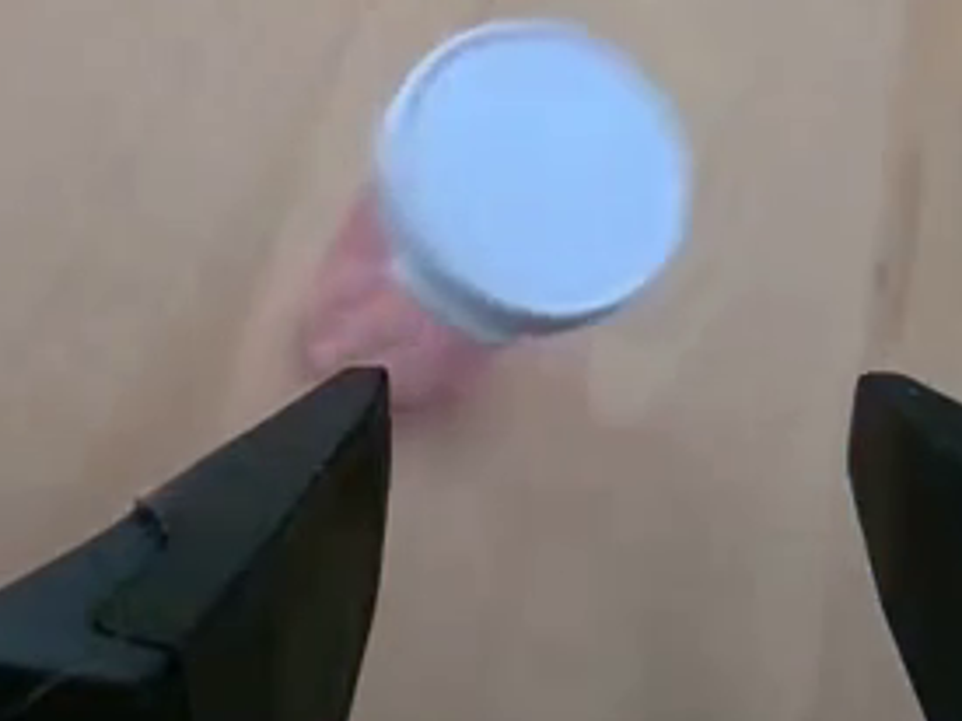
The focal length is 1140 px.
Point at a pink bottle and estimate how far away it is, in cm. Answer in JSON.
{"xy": [477, 257], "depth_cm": 8.4}
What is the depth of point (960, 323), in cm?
19.6
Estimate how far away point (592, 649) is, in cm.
15.7
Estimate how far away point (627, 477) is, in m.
0.17
